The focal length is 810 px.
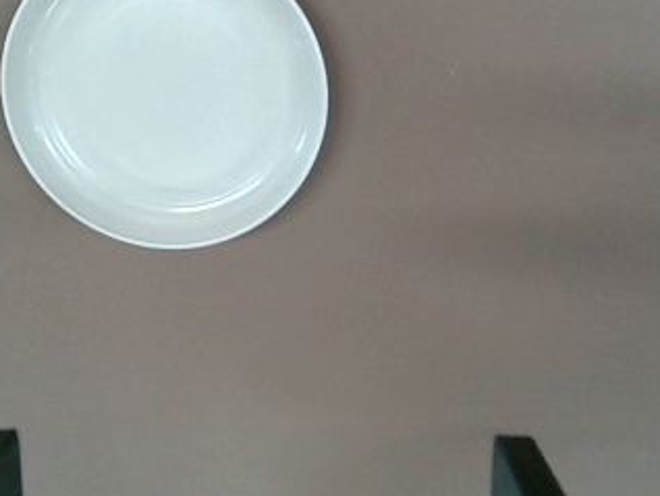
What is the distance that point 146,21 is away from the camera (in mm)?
481

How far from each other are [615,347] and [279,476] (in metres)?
0.264

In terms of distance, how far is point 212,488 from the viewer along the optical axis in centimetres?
63.1

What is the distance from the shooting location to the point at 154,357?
585 mm

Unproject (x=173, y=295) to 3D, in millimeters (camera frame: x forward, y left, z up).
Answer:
(564, 109, -32)

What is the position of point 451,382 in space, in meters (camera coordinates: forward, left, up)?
(0.589, -0.086, -0.095)

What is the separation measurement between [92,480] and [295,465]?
157mm

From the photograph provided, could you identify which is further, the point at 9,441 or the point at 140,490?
the point at 140,490

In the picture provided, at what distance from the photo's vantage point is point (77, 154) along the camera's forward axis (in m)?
0.515

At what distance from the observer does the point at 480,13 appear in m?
0.482

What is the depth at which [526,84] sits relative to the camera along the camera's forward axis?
500mm

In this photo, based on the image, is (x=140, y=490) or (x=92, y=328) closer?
(x=92, y=328)

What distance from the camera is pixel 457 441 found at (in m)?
0.609

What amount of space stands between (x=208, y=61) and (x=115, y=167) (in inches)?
3.75

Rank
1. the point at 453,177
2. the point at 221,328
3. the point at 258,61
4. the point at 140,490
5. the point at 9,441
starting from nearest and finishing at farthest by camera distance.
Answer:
1. the point at 9,441
2. the point at 258,61
3. the point at 453,177
4. the point at 221,328
5. the point at 140,490

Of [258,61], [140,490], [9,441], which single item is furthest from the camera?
[140,490]

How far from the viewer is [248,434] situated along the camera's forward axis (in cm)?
61.0

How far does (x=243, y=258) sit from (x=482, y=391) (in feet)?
0.646

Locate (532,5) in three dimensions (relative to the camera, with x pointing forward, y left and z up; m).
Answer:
(0.480, -0.124, 0.148)

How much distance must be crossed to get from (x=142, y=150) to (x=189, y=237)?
65 millimetres

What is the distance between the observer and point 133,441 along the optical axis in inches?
24.20

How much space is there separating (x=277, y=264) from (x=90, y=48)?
0.615 feet

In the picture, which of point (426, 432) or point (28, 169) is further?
point (426, 432)
